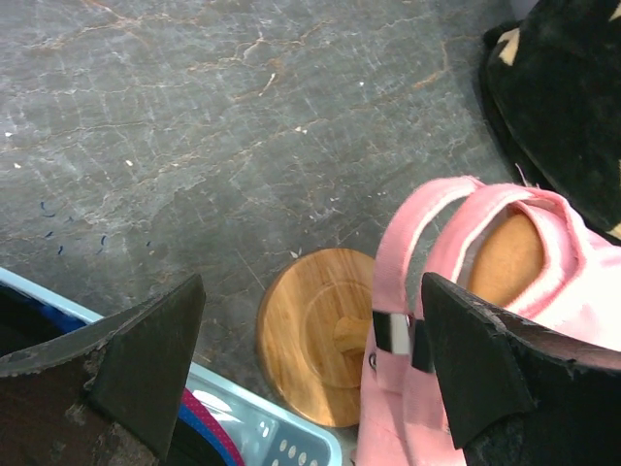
Seen from the camera, pixel column 345, row 230 lies at a depth of 38.4 cm.
Seen from the camera, pixel column 152, row 141 lies at a depth of 31.4 cm.
Seen from the camera, pixel column 50, row 93 lies at a depth of 28.6 cm.
Seen from the camera, pixel column 162, row 427 lies at a depth of 10.7 cm.
Seen from the camera, pixel column 350, row 172 lies at a depth of 40.2 cm.
Seen from the camera, pixel column 564, row 41 lies at a depth of 41.2 cm.
